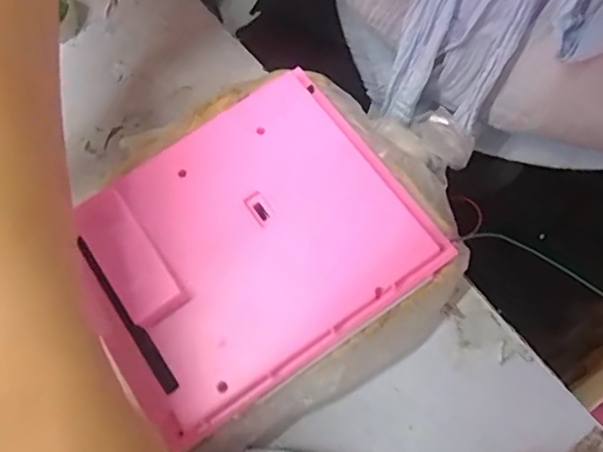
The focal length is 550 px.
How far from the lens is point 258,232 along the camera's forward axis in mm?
261

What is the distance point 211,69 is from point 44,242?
0.684ft

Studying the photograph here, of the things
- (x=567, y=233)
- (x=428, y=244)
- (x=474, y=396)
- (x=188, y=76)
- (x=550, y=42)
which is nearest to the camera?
(x=550, y=42)

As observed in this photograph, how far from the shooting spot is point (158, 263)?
245 millimetres

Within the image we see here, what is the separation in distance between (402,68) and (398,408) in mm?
177

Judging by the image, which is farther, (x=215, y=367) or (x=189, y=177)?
(x=189, y=177)

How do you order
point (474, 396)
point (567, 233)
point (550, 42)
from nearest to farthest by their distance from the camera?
point (550, 42) < point (474, 396) < point (567, 233)

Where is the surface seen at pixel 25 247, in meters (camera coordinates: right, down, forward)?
(-0.089, 0.007, 0.174)

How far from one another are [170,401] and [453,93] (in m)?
0.211

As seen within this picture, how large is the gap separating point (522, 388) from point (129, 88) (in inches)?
11.48

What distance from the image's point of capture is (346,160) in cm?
27.6

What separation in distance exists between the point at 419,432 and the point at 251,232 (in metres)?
0.135

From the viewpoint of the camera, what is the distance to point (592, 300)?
1.428 feet

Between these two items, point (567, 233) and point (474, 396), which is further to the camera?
point (567, 233)

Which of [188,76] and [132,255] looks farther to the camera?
[188,76]

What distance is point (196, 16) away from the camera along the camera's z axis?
372mm

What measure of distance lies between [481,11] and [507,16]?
1.2 cm

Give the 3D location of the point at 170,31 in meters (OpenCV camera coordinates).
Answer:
(-0.089, -0.131, 0.370)

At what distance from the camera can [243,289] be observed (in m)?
0.254

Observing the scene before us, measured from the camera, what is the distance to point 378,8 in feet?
0.915

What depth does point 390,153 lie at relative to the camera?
0.294 meters

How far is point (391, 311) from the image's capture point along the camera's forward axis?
262mm

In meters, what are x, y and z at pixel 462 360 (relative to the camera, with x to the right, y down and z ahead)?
(0.085, 0.071, 0.294)
